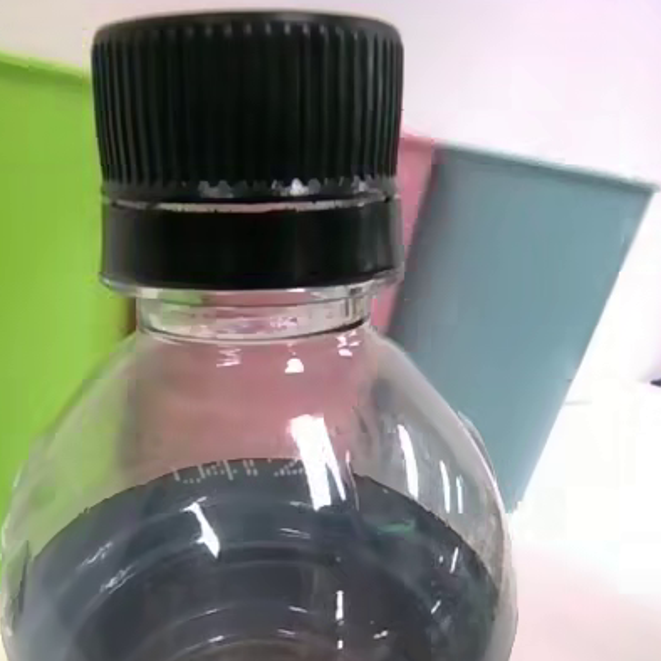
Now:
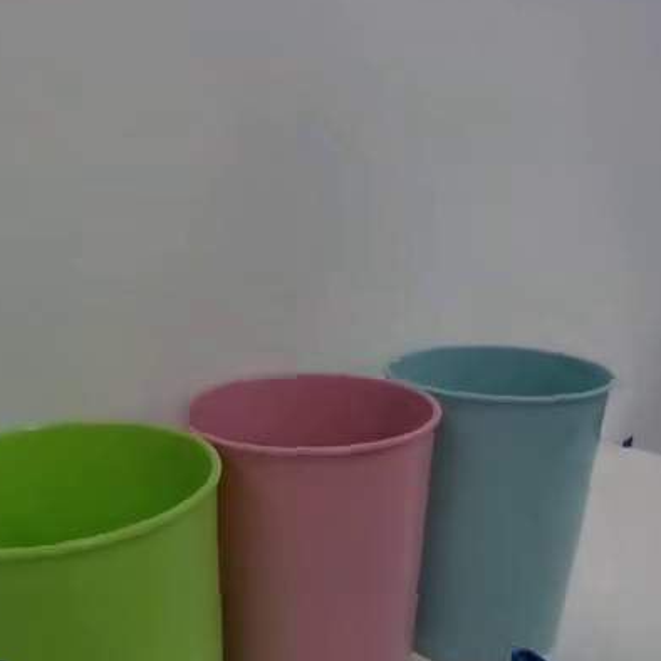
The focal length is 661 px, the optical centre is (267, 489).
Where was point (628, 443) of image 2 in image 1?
[657, 383]
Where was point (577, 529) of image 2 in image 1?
[572, 374]
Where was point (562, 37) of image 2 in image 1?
out of view
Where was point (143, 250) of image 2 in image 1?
out of view
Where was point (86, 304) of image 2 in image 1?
out of view
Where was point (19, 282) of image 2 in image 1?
out of view
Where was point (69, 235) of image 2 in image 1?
out of view
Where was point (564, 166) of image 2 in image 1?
out of view
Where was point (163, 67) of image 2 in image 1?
out of view
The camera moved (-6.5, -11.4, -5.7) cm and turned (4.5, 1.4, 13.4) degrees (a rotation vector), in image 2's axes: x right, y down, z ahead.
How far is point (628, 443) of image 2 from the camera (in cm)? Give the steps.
In image 1: (657, 383)
Lens distortion: small
With the camera's turn undone = (657, 383) rotated by (-4.5, -1.4, -13.4) degrees = (602, 353)
Disparity in y = 353 - 443 = -90 px
Pixels from centre = 353 - 489 = -136 px
Depth = (focal length * move down - pixels from centre * move ahead) / disparity = (661 * (-11.4) - (-136) * (-5.7)) / (-90) = (-7535.4 - 775.2) / (-90) = -8310.6 / (-90) = 92.3 cm
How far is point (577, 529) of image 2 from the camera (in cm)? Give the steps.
In image 1: (572, 374)
Lens distortion: small
With the camera's turn undone = (572, 374) rotated by (-4.5, -1.4, -13.4) degrees = (521, 364)
Disparity in y = 364 - 529 = -165 px
Pixels from centre = 364 - 489 = -125 px
Depth = (focal length * move down - pixels from centre * move ahead) / disparity = (661 * (-11.4) - (-125) * (-5.7)) / (-165) = (-7535.4 - 712.5) / (-165) = -8247.9 / (-165) = 50.0 cm
